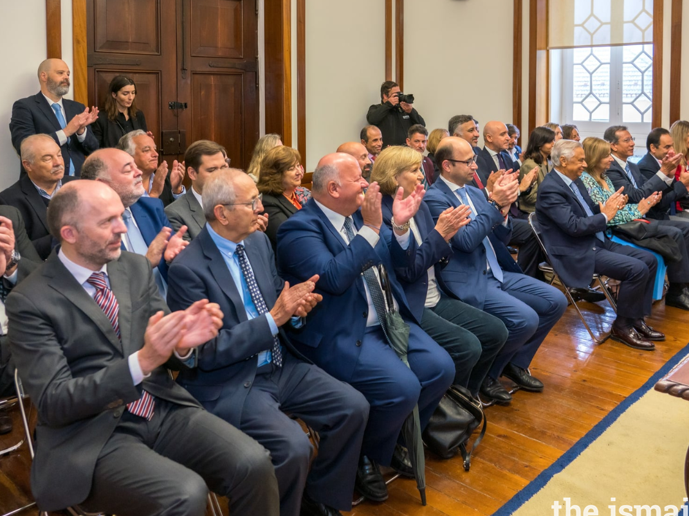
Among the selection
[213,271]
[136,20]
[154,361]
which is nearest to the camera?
[154,361]

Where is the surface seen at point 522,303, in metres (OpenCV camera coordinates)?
(0.94, 0.24, 3.72)

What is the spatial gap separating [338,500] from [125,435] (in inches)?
33.8

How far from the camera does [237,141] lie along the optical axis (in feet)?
22.6

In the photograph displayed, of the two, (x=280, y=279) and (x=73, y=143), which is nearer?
(x=280, y=279)

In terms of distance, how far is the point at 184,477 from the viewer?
2.01 m

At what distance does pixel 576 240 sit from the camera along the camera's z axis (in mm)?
4633

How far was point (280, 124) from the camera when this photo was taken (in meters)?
6.78

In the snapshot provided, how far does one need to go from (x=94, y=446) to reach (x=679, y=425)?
2.78 meters

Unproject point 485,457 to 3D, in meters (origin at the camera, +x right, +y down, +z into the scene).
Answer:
(0.64, 0.91, 3.20)

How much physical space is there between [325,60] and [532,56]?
9.97 feet

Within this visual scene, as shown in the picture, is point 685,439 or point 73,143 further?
point 73,143

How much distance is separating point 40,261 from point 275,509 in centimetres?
166

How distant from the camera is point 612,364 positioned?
433 centimetres

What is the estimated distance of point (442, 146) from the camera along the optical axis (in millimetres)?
3846

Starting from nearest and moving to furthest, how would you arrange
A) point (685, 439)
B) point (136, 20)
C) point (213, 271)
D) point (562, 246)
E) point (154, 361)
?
point (154, 361) < point (213, 271) < point (685, 439) < point (562, 246) < point (136, 20)

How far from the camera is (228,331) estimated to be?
2.39 m

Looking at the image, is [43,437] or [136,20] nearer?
[43,437]

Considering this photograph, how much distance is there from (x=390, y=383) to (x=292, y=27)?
4952 millimetres

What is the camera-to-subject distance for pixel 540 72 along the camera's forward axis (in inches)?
351

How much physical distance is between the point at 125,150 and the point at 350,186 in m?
1.83

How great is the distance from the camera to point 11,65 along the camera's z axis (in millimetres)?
5024

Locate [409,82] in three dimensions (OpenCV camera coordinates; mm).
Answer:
(763, -2063, 8249)
